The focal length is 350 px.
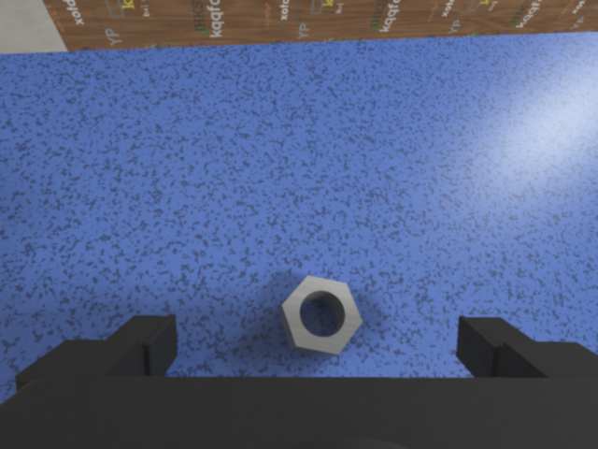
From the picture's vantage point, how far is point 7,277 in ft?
0.53

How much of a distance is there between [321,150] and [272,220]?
0.193 feet

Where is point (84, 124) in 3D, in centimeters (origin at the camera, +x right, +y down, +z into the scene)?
(-12.4, -5.7, 20.4)

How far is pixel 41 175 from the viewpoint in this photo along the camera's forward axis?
0.611 ft

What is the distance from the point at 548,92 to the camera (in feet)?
0.91

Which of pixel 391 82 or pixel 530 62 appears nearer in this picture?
pixel 391 82

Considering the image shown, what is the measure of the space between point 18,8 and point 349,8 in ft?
4.23

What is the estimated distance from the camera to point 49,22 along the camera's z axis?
121.2 centimetres

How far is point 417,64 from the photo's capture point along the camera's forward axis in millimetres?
270

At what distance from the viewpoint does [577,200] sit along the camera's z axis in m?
0.23

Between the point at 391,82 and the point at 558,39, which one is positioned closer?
the point at 391,82

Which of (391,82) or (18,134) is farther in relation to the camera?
(391,82)

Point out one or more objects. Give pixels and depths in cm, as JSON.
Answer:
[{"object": "nut", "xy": [337, 304], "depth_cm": 16.7}]

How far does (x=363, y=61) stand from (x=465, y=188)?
0.396ft

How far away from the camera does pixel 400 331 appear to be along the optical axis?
0.18 meters

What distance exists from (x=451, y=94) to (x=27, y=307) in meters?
0.29

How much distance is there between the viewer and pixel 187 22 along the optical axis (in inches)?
21.49

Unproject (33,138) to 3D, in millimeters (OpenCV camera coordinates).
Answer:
(-147, -47, 195)
